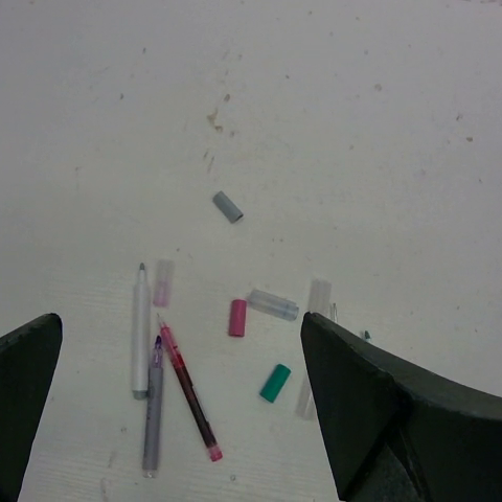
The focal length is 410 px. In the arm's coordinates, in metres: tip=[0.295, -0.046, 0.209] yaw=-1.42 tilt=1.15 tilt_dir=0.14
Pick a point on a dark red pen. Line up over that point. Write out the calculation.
Dark red pen: at (166, 335)
Going straight down, the gripper lands at: (189, 355)
Offset right in the picture ≈ -0.019 m
Offset up in the picture ≈ 0.016 m
Picture right, in the arm's axes = (cos(yaw), sin(yaw)) = (cos(-1.42), sin(-1.42)) = (0.150, -0.989)
Picture up, in the arm's axes = (-sin(yaw), cos(yaw)) = (0.989, 0.150)
Move = offset right · picture right + offset up · picture up = -0.019 · (0.150, -0.989) + 0.016 · (0.989, 0.150) = (0.013, 0.021) m
New position = tip + move = (0.295, -0.046) + (0.013, 0.021) = (0.308, -0.025) m
Length of the move = √(0.013² + 0.021²) = 0.025 m
Lined up before moving (within 0.02 m)? 0.025 ≥ 0.02, so no
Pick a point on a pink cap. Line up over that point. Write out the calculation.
Pink cap: at (238, 305)
Going straight down, the gripper lands at: (189, 355)
Offset right in the picture ≈ 0.041 m
Offset up in the picture ≈ 0.040 m
Picture right, in the arm's axes = (cos(yaw), sin(yaw)) = (cos(-1.42), sin(-1.42)) = (0.150, -0.989)
Picture up, in the arm's axes = (-sin(yaw), cos(yaw)) = (0.989, 0.150)
Move = offset right · picture right + offset up · picture up = 0.041 · (0.150, -0.989) + 0.040 · (0.989, 0.150) = (0.046, -0.035) m
New position = tip + move = (0.295, -0.046) + (0.046, -0.035) = (0.341, -0.081) m
Length of the move = √(0.046² + (-0.035)²) = 0.058 m
Lined up before moving (within 0.02 m)? 0.058 ≥ 0.02, so no
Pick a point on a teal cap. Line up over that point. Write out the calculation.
Teal cap: at (280, 373)
Going straight down, the gripper lands at: (189, 355)
Offset right in the picture ≈ 0.075 m
Offset up in the picture ≈ -0.014 m
Picture right, in the arm's axes = (cos(yaw), sin(yaw)) = (cos(-1.42), sin(-1.42)) = (0.150, -0.989)
Picture up, in the arm's axes = (-sin(yaw), cos(yaw)) = (0.989, 0.150)
Move = offset right · picture right + offset up · picture up = 0.075 · (0.150, -0.989) + (-0.014) · (0.989, 0.150) = (-0.003, -0.076) m
New position = tip + move = (0.295, -0.046) + (-0.003, -0.076) = (0.292, -0.122) m
Length of the move = √((-0.003)² + (-0.076)²) = 0.076 m
Lined up before moving (within 0.02 m)? 0.076 ≥ 0.02, so no
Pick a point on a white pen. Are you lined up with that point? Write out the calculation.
White pen: at (141, 290)
Going straight down, the gripper lands at: (189, 355)
Offset right in the picture ≈ -0.041 m
Offset up in the picture ≈ 0.054 m
Picture right, in the arm's axes = (cos(yaw), sin(yaw)) = (cos(-1.42), sin(-1.42)) = (0.150, -0.989)
Picture up, in the arm's axes = (-sin(yaw), cos(yaw)) = (0.989, 0.150)
Move = offset right · picture right + offset up · picture up = -0.041 · (0.150, -0.989) + 0.054 · (0.989, 0.150) = (0.047, 0.049) m
New position = tip + move = (0.295, -0.046) + (0.047, 0.049) = (0.342, 0.003) m
Length of the move = √(0.047² + 0.049²) = 0.068 m
Lined up (within 0.02 m)? 0.068 ≥ 0.02, so no
